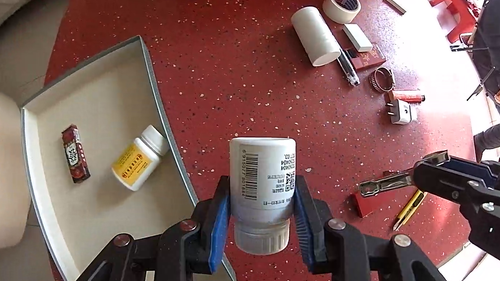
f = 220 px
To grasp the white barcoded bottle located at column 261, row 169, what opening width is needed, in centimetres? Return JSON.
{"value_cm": 2.9}
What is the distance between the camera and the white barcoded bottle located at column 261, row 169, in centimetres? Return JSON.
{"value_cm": 9.5}
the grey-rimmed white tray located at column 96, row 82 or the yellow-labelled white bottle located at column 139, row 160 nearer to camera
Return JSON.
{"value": "yellow-labelled white bottle"}
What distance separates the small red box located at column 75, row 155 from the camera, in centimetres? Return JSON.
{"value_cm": 19.0}
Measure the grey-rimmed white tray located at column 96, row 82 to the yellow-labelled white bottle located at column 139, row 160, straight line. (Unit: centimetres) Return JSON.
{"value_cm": 13.4}
